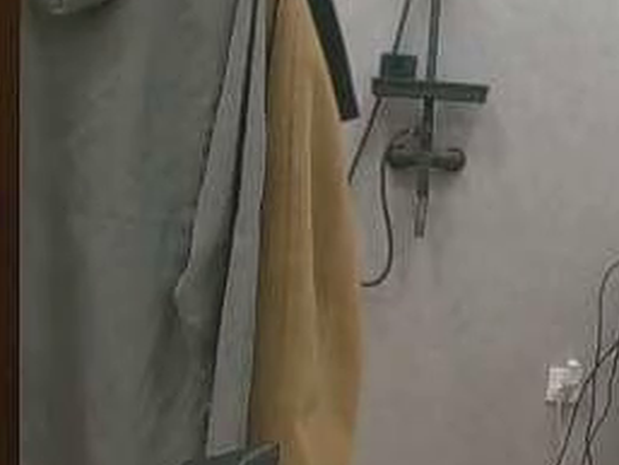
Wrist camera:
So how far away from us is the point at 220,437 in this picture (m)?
0.88
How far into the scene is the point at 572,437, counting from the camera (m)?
2.34
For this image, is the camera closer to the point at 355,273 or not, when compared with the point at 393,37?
yes
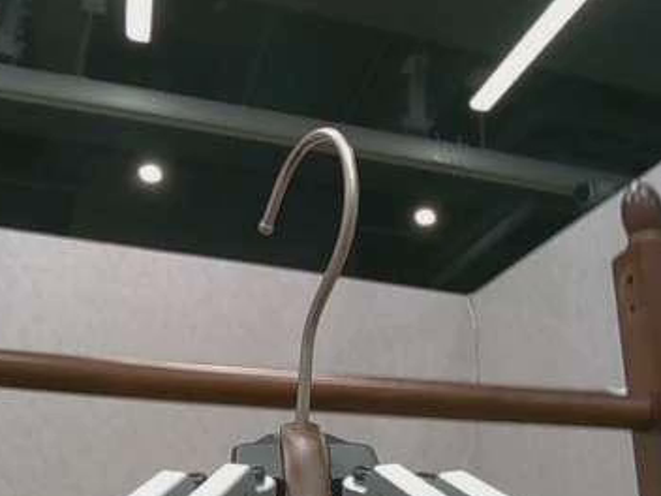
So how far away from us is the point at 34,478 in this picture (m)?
1.93
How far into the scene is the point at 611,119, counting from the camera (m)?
4.55
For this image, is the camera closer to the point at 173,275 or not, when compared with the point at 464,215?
yes
